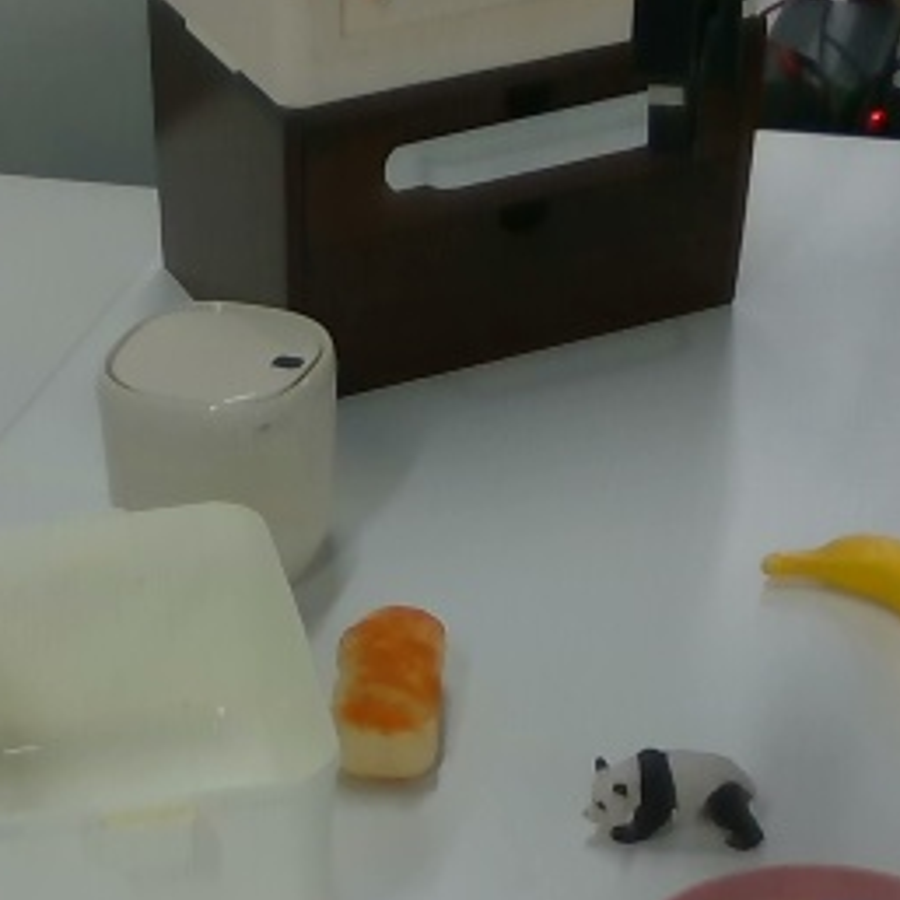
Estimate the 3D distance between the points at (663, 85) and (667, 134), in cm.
2.5
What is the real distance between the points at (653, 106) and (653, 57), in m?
0.033
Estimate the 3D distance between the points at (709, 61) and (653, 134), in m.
0.099
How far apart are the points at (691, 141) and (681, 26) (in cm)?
6.8
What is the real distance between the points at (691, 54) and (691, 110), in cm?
2.8
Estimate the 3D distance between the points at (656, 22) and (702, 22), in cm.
3.3
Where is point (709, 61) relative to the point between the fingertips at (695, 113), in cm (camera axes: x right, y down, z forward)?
1.4, -3.3, 2.6
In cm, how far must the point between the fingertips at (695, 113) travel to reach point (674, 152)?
4.8
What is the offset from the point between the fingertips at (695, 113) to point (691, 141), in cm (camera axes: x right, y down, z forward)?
-1.2, 2.4, -4.2
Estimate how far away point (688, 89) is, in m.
0.996
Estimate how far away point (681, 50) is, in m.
0.962
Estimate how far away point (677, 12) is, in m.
0.955
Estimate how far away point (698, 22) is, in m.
0.982
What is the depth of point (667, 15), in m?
0.958
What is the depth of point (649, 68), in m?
0.973
